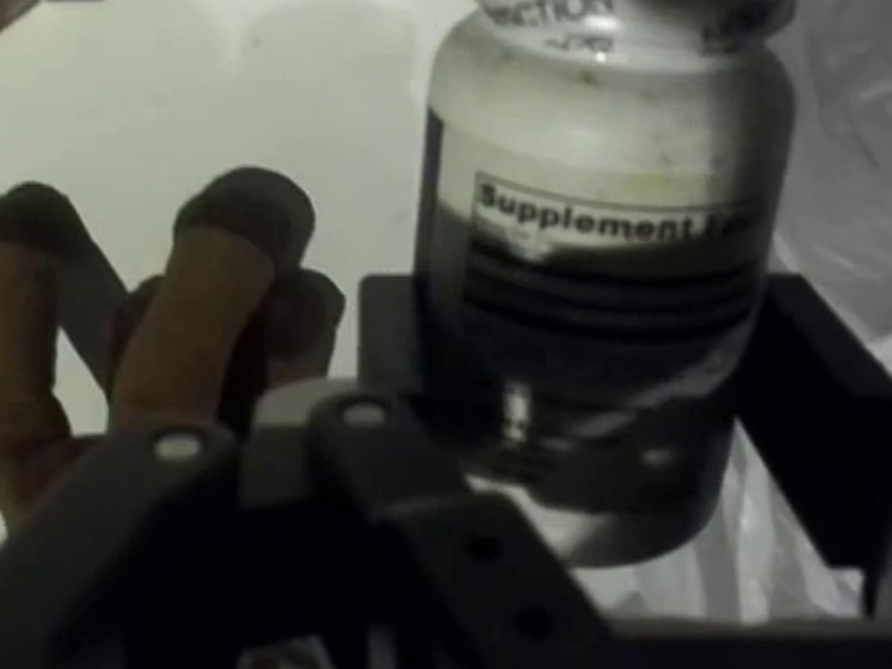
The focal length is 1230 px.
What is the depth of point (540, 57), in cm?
14.3
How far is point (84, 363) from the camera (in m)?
0.376
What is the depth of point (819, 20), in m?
0.301
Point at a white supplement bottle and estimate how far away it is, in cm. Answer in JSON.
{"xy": [614, 101], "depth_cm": 13.9}
